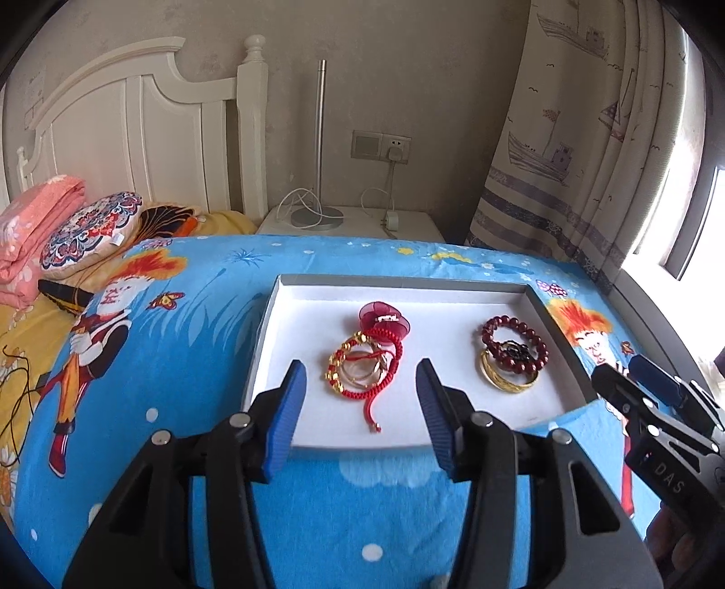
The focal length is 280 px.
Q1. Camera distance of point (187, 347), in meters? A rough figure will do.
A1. 0.22

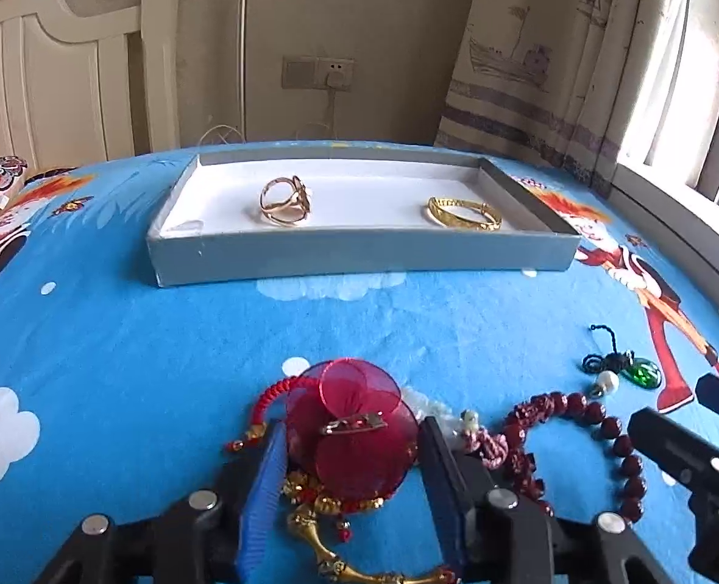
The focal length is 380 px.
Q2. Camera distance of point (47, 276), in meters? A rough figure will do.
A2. 0.21

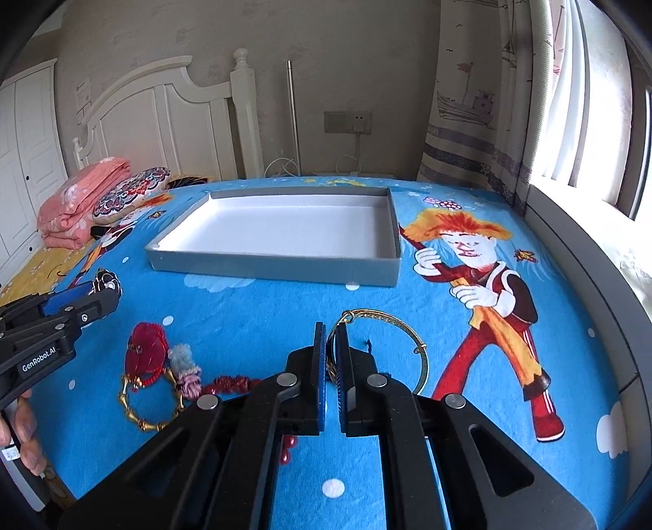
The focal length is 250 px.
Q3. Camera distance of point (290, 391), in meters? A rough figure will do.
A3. 0.07

